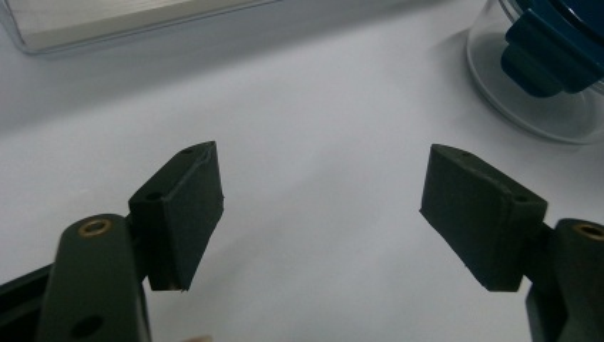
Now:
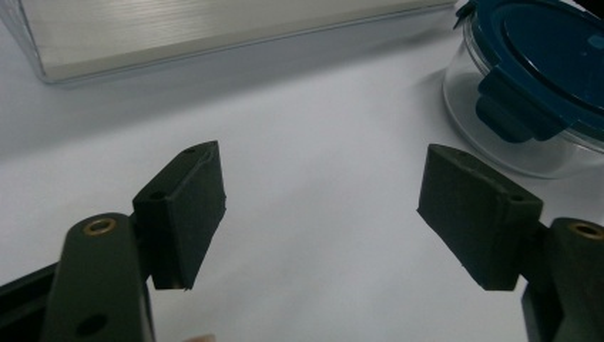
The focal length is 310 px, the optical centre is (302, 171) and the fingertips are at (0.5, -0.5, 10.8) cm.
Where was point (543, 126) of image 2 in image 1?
[575, 76]
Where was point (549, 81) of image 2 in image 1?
[587, 29]
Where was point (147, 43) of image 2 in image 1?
[137, 6]
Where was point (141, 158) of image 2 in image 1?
[138, 135]
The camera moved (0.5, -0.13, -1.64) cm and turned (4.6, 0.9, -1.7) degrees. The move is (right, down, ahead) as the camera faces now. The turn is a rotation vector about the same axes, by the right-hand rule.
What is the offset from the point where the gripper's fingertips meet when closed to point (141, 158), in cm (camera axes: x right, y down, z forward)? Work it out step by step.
Same point in image 1: (138, 135)
Lens distortion: small
Corrected for the turn = (138, 135) rotated by (-4.6, -0.9, 1.7) degrees = (134, 155)
Shift in x = 134 - 141 = -7 px, too small to triangulate
Depth ≈ 17.5 cm
Right of the camera = (x - centre x) * depth / focal length = (141 - 302) * 17.5 / 310 = -9.1 cm
Down from the camera = (y - centre y) * depth / focal length = (158 - 171) * 17.5 / 310 = -0.7 cm
From the fingertips = (right, down, depth) - fingertips = (-9.1, -0.7, 17.5) - (0.5, -0.5, 10.8) = (-9.6, -0.2, 6.7) cm
Would closing now pinch that exact spot? no
